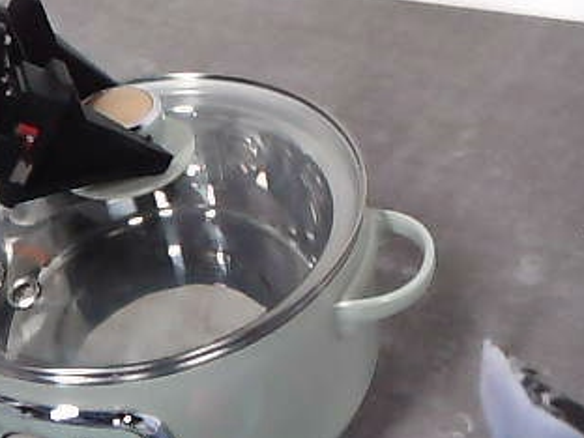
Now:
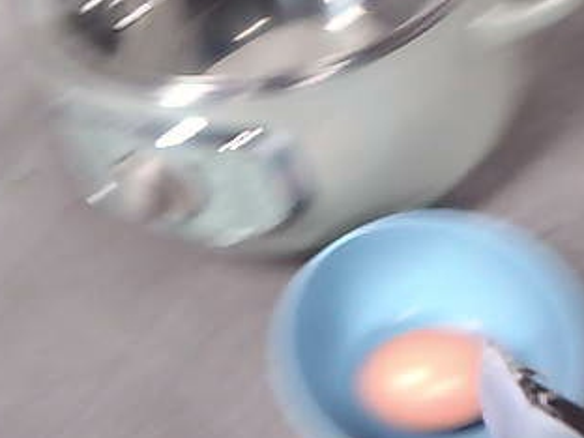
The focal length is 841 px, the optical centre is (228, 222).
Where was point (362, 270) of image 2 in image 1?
out of view
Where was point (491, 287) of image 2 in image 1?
out of view
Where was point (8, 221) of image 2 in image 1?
out of view
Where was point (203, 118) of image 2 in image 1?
[84, 401]
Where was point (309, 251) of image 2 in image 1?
out of view
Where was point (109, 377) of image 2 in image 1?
out of view
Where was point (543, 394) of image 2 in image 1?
on the gripper
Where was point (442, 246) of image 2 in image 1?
out of view
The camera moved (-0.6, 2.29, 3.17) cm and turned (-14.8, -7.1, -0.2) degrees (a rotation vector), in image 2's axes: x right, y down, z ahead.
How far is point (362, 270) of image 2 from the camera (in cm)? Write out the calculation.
Match in image 1: out of view, so can't triangulate
Depth ≈ 38.3 cm
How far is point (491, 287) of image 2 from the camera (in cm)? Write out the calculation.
Match in image 1: out of view, so can't triangulate
Depth ≈ 37.5 cm
